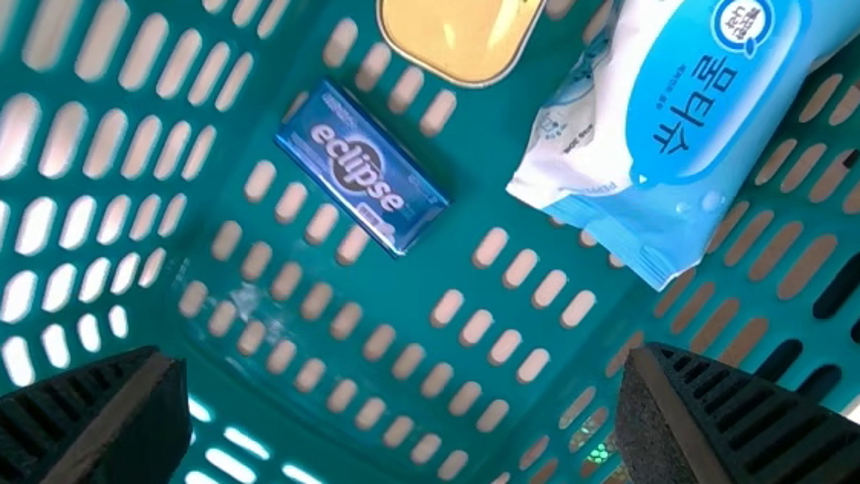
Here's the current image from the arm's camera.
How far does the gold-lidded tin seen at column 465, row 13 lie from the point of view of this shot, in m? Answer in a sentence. Seen from the camera, the gold-lidded tin seen at column 465, row 13 lies at a depth of 0.217 meters.
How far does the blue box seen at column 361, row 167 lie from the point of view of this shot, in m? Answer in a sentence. Seen from the camera, the blue box seen at column 361, row 167 lies at a depth of 0.263 meters.
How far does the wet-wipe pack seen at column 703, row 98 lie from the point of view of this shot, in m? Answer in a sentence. Seen from the camera, the wet-wipe pack seen at column 703, row 98 lies at a depth of 0.216 meters.
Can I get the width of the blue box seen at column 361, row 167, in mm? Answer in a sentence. To fit around the blue box seen at column 361, row 167, the fingers should spread 38 millimeters.
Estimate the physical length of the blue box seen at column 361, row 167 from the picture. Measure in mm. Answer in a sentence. The maximum extent of the blue box seen at column 361, row 167 is roughly 75 millimeters.
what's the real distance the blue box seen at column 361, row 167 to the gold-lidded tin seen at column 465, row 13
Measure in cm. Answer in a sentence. The blue box seen at column 361, row 167 and the gold-lidded tin seen at column 465, row 13 are 7.9 centimeters apart.
